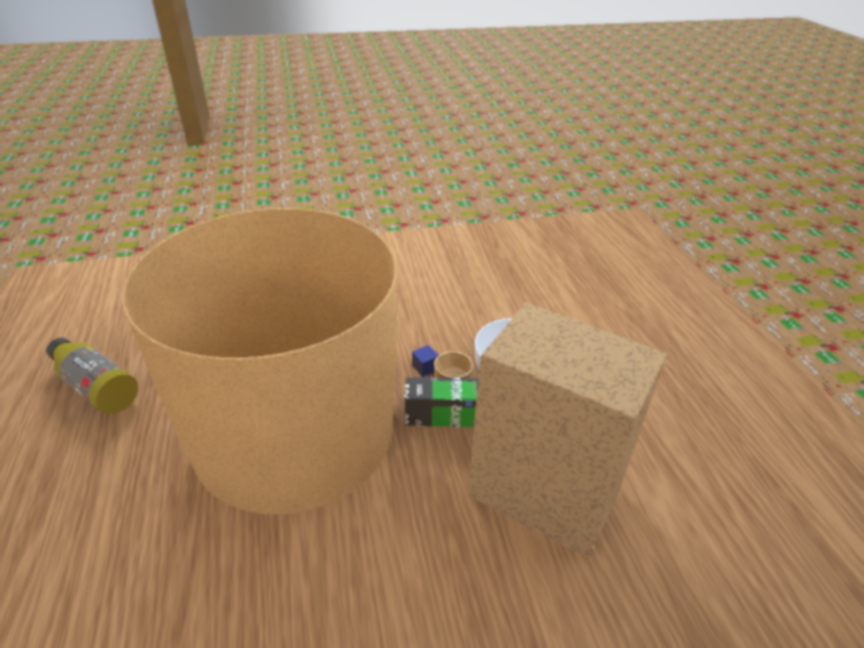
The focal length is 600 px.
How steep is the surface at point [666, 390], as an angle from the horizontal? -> 0°
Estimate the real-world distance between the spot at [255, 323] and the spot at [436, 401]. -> 24.3 cm
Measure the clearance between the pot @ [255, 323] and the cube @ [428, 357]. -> 5.7 cm
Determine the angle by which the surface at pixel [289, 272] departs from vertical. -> 2°
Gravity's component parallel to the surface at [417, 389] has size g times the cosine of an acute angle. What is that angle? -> 90°
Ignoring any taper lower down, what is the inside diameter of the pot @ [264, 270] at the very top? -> 24.3 cm
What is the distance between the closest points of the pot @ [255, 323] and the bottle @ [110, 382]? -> 8.2 cm
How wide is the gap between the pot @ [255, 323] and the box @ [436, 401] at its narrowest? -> 1.2 cm
